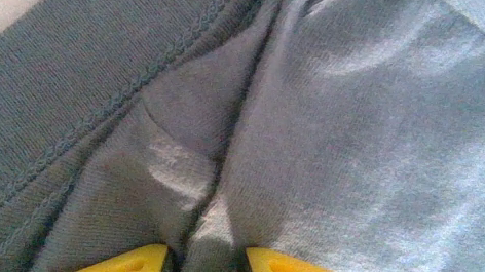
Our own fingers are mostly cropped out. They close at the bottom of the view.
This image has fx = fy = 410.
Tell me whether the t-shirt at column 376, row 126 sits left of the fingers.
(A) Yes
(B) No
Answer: B
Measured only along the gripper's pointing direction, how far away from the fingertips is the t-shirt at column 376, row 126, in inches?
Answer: 0.6 inches
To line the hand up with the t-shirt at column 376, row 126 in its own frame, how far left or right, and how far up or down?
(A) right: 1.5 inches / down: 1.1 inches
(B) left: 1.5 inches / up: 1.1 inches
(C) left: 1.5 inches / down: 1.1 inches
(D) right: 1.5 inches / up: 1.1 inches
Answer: D
